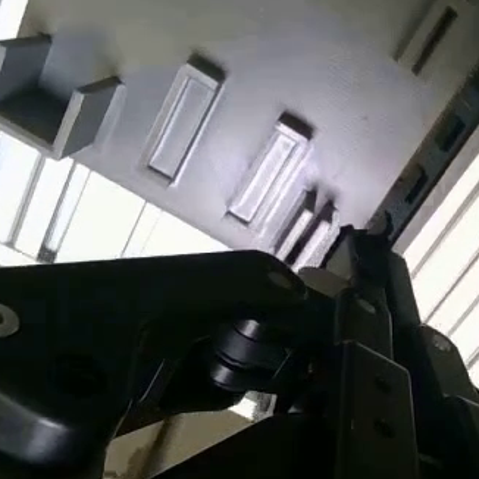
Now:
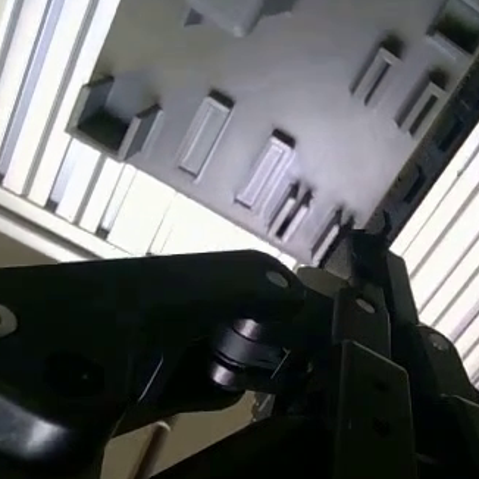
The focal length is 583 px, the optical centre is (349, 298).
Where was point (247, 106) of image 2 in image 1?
[245, 79]
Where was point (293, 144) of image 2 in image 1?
[309, 134]
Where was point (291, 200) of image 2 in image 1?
[306, 213]
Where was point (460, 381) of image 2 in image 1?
on the gripper
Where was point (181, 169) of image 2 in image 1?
[151, 170]
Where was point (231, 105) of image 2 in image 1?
[221, 77]
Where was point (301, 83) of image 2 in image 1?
[323, 44]
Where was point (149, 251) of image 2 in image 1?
hidden
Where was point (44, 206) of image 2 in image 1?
out of view
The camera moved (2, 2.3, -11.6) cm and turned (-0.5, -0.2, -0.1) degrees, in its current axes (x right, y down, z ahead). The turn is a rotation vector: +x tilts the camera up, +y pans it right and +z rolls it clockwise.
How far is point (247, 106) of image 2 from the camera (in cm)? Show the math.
In image 1: (245, 79)
Lens distortion: small
With the camera's turn undone = (245, 79) rotated by (0.5, 0.2, 0.1) degrees = (247, 73)
Disparity in y = 73 − 106 = -33 px
Pixels from centre = 73 − 298 = -225 px
Depth = (focal length × move down − pixels from centre × move ahead) ÷ disparity = (583 × 2.3 − (-225) × (-11.6)) ÷ (-33) = (1340.9 − 2610) ÷ (-33) = -1269.1 ÷ (-33) = 38.5 cm
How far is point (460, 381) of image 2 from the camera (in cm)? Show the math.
In image 1: it moves with the camera, so can't triangulate
Depth by eye ≈ 11.4 cm
